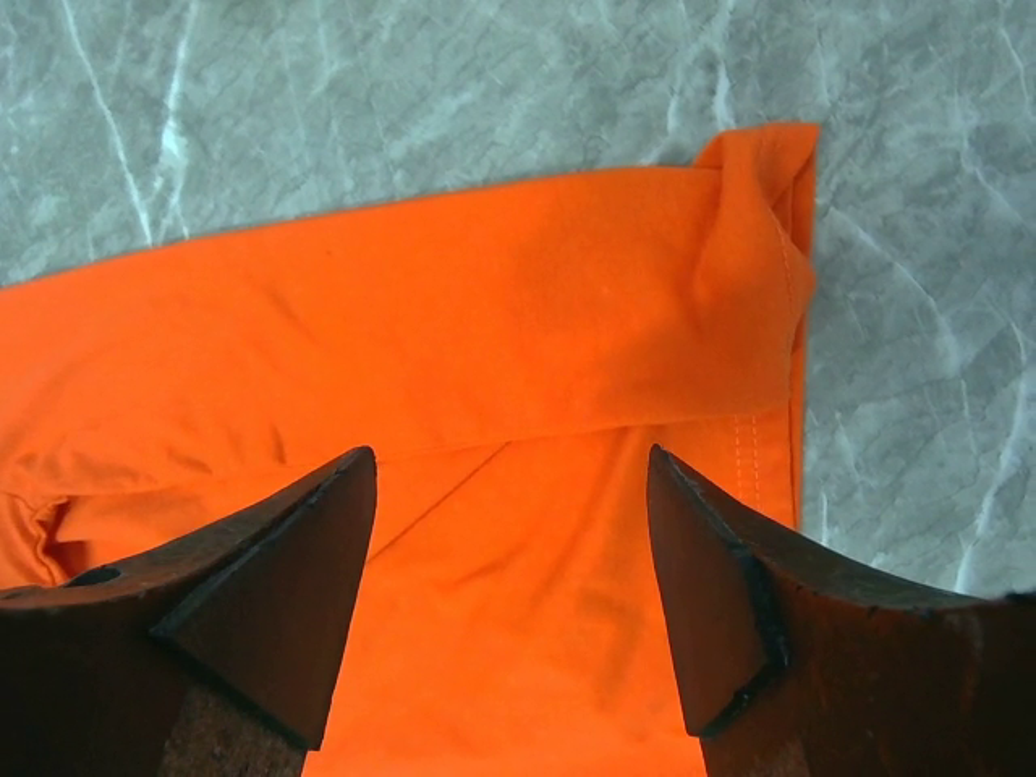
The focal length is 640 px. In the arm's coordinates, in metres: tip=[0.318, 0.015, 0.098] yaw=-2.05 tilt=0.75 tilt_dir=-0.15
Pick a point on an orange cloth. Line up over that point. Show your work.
Orange cloth: at (515, 335)
Spot straight below the gripper: (581, 400)
Error right in the picture ≈ -0.025 m
Error up in the picture ≈ 0.022 m
Picture right, in the arm's axes = (cos(yaw), sin(yaw)) = (cos(-2.05), sin(-2.05)) = (-0.461, -0.887)
Picture up, in the arm's axes = (-sin(yaw), cos(yaw)) = (0.887, -0.461)
Move = error right * picture right + error up * picture up = -0.025 * (-0.461, -0.887) + 0.022 * (0.887, -0.461) = (0.031, 0.012) m
Target = tip + move = (0.318, 0.015) + (0.031, 0.012) = (0.349, 0.027) m
Length of the move = sqrt(0.031^2 + 0.012^2) = 0.033 m
Lined up already (within 0.02 m)? 0.033 >= 0.02, so no
